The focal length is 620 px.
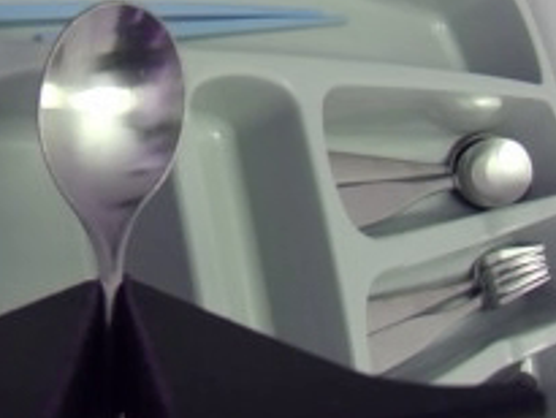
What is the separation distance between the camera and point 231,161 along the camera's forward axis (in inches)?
8.41

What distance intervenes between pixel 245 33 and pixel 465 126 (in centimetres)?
15.7

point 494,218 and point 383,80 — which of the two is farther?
point 494,218

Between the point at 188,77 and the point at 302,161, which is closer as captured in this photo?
the point at 188,77

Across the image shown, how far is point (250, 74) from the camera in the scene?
188mm

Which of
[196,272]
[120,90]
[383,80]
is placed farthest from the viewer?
[383,80]

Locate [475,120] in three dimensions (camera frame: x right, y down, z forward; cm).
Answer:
(11.6, -4.7, 34.3)

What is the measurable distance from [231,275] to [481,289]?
18.1 cm

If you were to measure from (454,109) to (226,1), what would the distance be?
5.08 inches

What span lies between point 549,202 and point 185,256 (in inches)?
9.24

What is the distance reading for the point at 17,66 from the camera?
142 mm

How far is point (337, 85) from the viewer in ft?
0.695

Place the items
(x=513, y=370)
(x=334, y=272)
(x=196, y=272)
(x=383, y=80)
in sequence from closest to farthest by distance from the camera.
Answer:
(x=196, y=272) < (x=334, y=272) < (x=383, y=80) < (x=513, y=370)

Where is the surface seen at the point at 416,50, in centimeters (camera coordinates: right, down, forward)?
(8.7, -9.2, 36.0)

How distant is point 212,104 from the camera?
7.66 inches

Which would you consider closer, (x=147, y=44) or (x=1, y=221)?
(x=147, y=44)

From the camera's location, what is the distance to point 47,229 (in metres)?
0.171

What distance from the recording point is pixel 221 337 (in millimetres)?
72

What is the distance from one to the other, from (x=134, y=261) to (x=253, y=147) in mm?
59

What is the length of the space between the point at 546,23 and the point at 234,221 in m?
0.515

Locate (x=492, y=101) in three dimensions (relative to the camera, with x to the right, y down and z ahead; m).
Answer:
(0.111, -0.050, 0.299)

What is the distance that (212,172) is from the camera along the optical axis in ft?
0.691

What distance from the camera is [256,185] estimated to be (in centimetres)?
21.0
